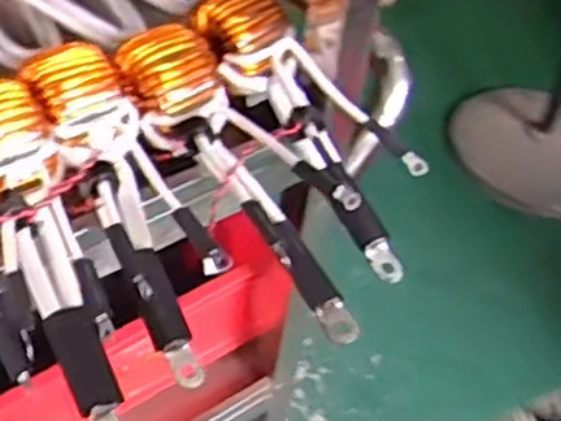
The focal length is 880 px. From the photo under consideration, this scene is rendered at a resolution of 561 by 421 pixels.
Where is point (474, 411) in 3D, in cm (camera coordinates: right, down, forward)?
(40.0, 41.5, 181.2)

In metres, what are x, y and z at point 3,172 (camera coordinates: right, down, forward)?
(-0.179, -0.025, 0.565)

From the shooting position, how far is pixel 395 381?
180.5cm

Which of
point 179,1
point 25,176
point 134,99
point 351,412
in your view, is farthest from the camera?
point 351,412

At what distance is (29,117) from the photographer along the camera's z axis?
588mm

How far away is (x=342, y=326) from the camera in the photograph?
0.61 metres

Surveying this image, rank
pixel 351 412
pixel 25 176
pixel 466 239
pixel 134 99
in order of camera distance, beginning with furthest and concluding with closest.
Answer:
pixel 466 239, pixel 351 412, pixel 134 99, pixel 25 176

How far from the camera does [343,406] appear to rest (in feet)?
5.64

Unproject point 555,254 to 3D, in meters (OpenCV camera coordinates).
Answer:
(0.646, 0.104, 2.091)

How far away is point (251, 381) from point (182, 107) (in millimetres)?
477

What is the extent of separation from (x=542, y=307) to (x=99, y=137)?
1.76 meters

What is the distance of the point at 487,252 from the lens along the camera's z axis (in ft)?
6.90

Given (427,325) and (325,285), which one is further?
(427,325)

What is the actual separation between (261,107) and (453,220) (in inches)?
58.31

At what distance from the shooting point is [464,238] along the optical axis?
2108 millimetres

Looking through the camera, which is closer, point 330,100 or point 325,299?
point 325,299

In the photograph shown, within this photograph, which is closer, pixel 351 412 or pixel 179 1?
pixel 179 1

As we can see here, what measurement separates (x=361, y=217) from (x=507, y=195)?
69.44 inches

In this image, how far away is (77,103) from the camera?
63.2cm

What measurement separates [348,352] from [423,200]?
19.56 inches

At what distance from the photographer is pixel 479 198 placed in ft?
7.04

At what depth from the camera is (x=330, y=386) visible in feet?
5.65

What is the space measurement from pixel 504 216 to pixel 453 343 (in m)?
0.49
